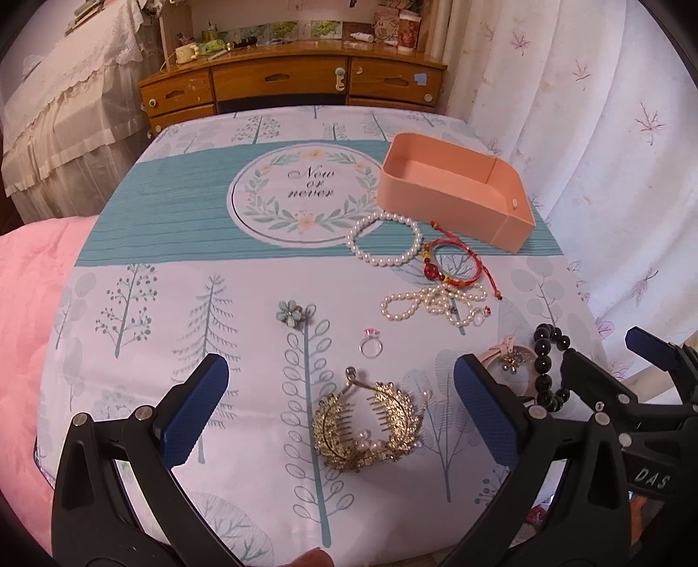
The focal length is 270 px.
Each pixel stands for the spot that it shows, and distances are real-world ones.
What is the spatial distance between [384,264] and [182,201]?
0.26 m

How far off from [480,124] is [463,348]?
691 millimetres

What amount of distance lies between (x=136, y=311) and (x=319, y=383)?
19.1 centimetres

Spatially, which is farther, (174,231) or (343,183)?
(343,183)

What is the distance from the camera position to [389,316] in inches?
8.54

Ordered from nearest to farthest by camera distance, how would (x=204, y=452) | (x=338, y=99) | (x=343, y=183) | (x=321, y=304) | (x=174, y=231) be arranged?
(x=204, y=452) → (x=321, y=304) → (x=174, y=231) → (x=343, y=183) → (x=338, y=99)

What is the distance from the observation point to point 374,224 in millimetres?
278

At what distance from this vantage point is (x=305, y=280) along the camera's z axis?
0.771ft

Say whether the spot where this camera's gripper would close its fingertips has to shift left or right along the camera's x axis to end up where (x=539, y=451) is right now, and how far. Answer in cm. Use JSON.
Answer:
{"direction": "right", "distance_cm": 5.3}

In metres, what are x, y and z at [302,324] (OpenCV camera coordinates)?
(-0.032, 0.040, 0.212)

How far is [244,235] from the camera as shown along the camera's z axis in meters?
0.26

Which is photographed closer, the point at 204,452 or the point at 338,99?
the point at 204,452

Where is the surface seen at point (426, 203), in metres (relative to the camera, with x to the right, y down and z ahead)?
(0.088, -0.075, 0.263)

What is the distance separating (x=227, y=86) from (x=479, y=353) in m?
1.08

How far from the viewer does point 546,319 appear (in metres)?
0.22

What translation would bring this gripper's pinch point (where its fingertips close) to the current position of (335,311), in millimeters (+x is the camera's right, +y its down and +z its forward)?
(-5, -5, 89)

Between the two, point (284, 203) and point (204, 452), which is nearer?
point (204, 452)

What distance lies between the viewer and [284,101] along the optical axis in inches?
32.35

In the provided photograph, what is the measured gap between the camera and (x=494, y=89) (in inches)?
19.40

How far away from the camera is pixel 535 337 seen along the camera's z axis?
0.599 feet

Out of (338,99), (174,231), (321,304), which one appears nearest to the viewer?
(321,304)

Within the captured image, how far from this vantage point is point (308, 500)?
5.32 inches

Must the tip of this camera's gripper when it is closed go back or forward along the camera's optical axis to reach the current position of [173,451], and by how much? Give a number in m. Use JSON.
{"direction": "back", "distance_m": 0.074}

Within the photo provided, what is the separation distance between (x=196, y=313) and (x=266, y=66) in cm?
91.3

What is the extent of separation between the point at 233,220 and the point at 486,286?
27.5cm

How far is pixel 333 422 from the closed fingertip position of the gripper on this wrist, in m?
0.08

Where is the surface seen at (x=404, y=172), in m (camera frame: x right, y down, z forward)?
(0.084, -0.139, 0.337)
